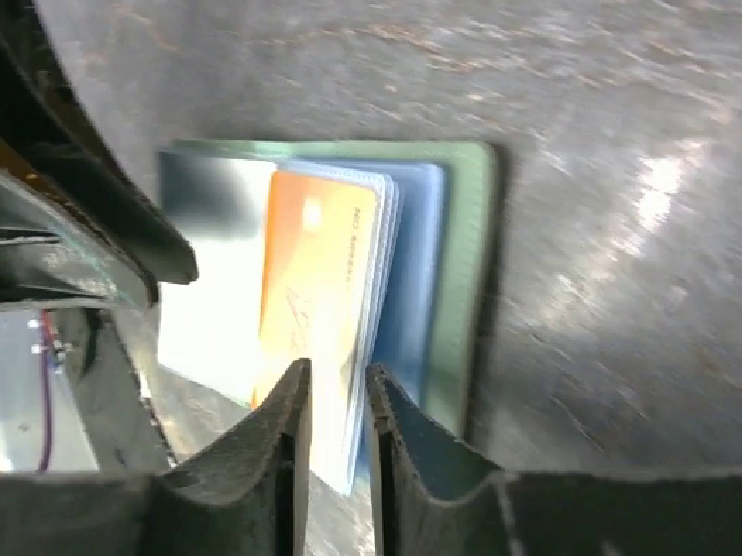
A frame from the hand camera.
How far must the arm move sideways so the gripper is aligned with the tan-orange credit card? Report lengths in mm. Roughly is fine. Positive means right.
Answer: -4
